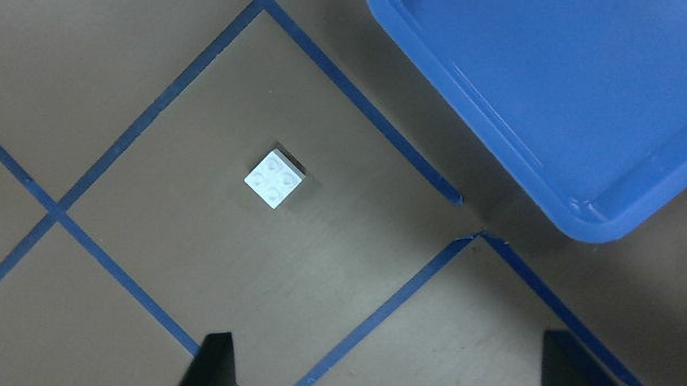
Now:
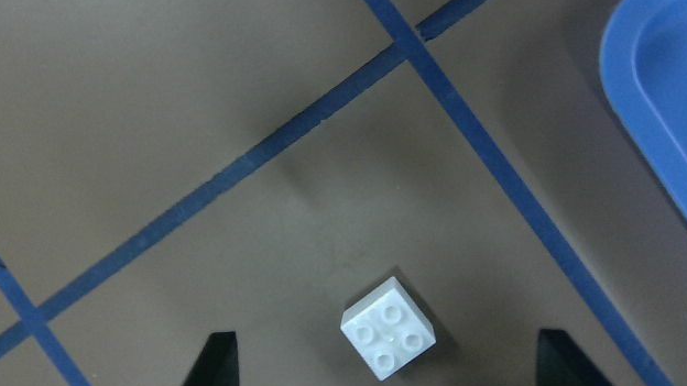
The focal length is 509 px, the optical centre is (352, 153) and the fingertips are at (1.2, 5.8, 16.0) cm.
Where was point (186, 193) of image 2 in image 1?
[139, 114]
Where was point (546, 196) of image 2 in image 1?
[362, 84]
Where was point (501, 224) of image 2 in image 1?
[337, 106]
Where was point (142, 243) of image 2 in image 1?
[117, 150]
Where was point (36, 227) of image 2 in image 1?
[47, 151]
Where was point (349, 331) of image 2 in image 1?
[249, 181]
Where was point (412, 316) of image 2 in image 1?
[285, 166]
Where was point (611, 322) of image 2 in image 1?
[412, 157]
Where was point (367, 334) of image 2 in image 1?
[260, 181]
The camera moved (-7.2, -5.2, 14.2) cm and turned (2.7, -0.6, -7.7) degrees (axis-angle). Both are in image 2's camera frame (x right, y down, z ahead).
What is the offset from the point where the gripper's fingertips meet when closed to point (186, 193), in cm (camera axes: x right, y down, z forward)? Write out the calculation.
Match in image 1: (139, 114)
Lens distortion: small
Without the rotation = (139, 114) rotated by (-2.7, 0.6, 7.7) degrees = (151, 111)
Parallax in y = 111 - 193 = -82 px
Pixels from centre = 111 - 153 = -42 px
Depth = (focal length * move down - pixels from centre * move ahead) / parallax = (509 * (-5.2) - (-42) * 14.2) / (-82) = (-2646.8 - (-596.4)) / (-82) = -2050.4 / (-82) = 25.0 cm
Right of the camera = (x - centre x) * depth / focal length = (186 - 352) * 25.0 / 509 = -8.2 cm
Down from the camera = (y - centre y) * depth / focal length = (193 - 153) * 25.0 / 509 = 2.0 cm
Offset = (right, down, depth) - fingertips = (-8.2, 2.0, 25.0) - (1.2, 5.8, 16.0) = (-9.4, -3.8, 9.0) cm
Would the fingertips close on that exact spot? no
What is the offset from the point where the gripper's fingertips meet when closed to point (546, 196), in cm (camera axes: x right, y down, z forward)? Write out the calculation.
Match in image 1: (362, 84)
Lens distortion: small
Without the rotation = (362, 84) rotated by (-2.7, 0.6, 7.7) degrees = (375, 111)
Parallax in x = 375 - 546 = -171 px
Pixels from centre = 375 - 352 = 23 px
Depth = (focal length * move right - pixels from centre * move ahead) / parallax = (509 * (-7.2) - 23 * 14.2) / (-171) = (-3664.8 - 326.6) / (-171) = -3991.4 / (-171) = 23.3 cm
Right of the camera = (x - centre x) * depth / focal length = (546 - 352) * 23.3 / 509 = 8.9 cm
Down from the camera = (y - centre y) * depth / focal length = (196 - 153) * 23.3 / 509 = 2.0 cm
Offset = (right, down, depth) - fingertips = (8.9, 2.0, 23.3) - (1.2, 5.8, 16.0) = (7.7, -3.8, 7.3) cm
Would the fingertips close on that exact spot? no
